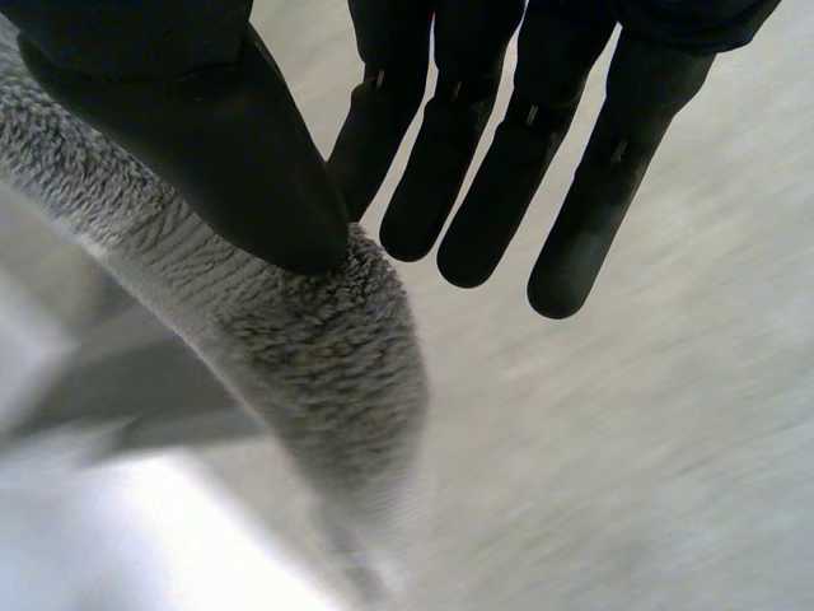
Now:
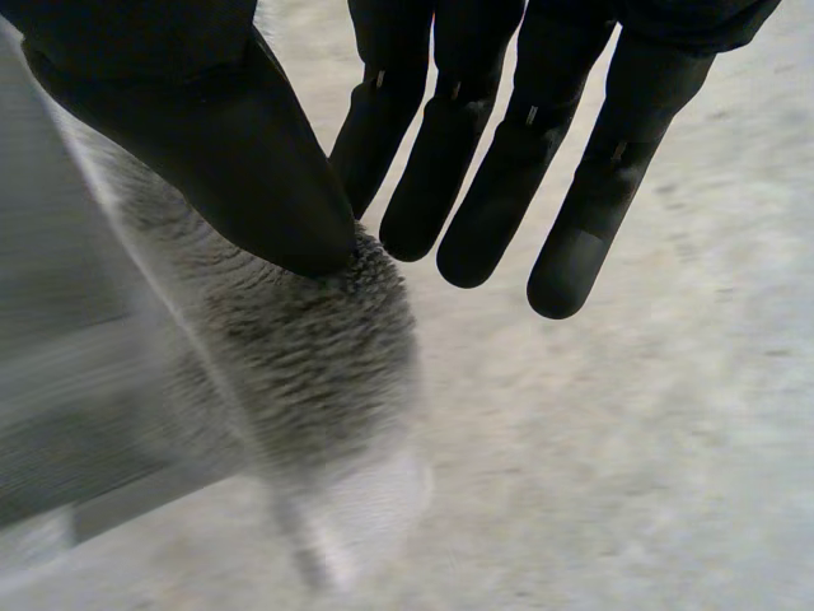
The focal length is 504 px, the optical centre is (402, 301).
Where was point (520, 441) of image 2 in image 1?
[693, 307]
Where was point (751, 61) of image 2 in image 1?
out of view
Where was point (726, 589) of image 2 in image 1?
out of view
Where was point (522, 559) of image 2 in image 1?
[701, 427]
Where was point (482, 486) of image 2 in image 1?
[653, 355]
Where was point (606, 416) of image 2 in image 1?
[793, 275]
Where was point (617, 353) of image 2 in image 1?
[805, 204]
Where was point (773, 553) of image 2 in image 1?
out of view
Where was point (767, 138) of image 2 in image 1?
out of view
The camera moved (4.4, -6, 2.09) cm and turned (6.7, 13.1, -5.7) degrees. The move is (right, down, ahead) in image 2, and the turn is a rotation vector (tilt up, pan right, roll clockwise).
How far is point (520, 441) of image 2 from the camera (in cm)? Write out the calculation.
Same point in image 1: (693, 307)
Lens distortion: small
With the camera's turn undone = (693, 307) rotated by (-6.7, -13.1, 5.7) degrees = (553, 384)
Disparity in y = 384 − 441 = -57 px
Pixels from centre = 384 − 301 = 83 px
Depth = (focal length × move down − pixels from centre × move ahead) ÷ disparity = (504 × (-6) − 83 × 2.09) ÷ (-57) = (-3024 − 173.47) ÷ (-57) = -3197.47 ÷ (-57) = 56.1 cm
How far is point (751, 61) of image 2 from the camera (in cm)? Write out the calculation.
Same point in image 1: out of view, so can't triangulate
Depth by eye ≈ 62.5 cm
